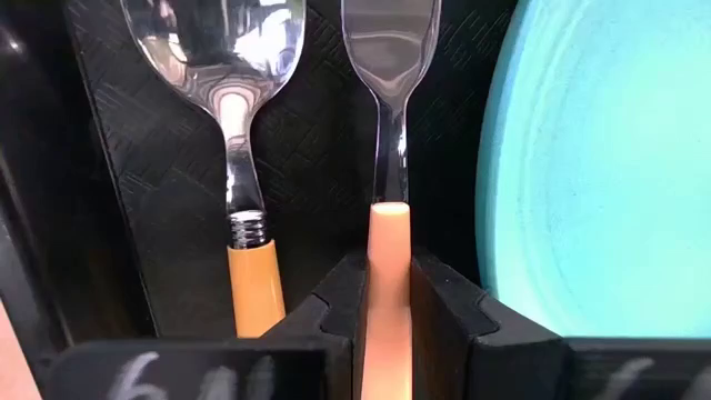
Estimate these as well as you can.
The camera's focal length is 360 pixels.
- Depth difference? point (613, 19) vs. point (42, 57). (in centimeters)
= 2.1
- Point (539, 237) to point (182, 289), how far, in centimeters?
= 10.9
- which one is more distant point (72, 25) or point (539, 237)
= point (539, 237)
- How far from point (141, 161) is point (613, 19), in centimeters?
= 13.6
- how far point (42, 57) from point (72, 25)
(in centimeters)
= 1.0
